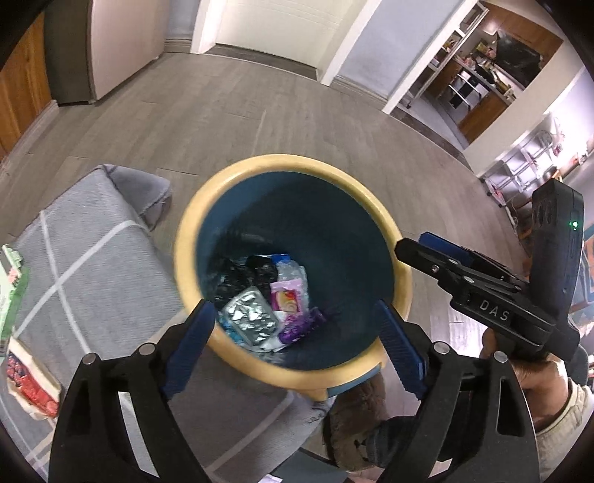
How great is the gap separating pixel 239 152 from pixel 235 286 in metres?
0.407

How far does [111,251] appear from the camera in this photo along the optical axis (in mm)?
179

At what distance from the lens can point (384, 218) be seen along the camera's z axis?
11.03 inches

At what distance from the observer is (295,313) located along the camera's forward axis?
1.241 feet

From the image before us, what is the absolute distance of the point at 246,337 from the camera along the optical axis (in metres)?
0.336

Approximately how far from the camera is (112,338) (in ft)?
0.489

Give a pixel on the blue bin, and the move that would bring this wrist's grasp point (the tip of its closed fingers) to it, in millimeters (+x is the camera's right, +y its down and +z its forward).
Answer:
(207, 208), offset (-84, -69, 80)

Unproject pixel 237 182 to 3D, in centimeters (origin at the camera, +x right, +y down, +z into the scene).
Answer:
(-6.3, -6.7, 24.0)

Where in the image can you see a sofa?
(86,260)

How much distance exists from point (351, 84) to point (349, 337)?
127.1cm

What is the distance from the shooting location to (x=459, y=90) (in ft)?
5.415

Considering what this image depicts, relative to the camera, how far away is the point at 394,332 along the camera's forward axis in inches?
3.46

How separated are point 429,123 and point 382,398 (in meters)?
2.023

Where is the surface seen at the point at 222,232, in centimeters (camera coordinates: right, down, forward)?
(-9.8, -1.5, 29.9)

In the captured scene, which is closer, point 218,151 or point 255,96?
point 218,151

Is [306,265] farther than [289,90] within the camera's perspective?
No

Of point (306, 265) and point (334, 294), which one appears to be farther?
point (306, 265)

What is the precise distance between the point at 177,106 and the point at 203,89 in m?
0.165

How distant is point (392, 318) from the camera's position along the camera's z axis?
92mm
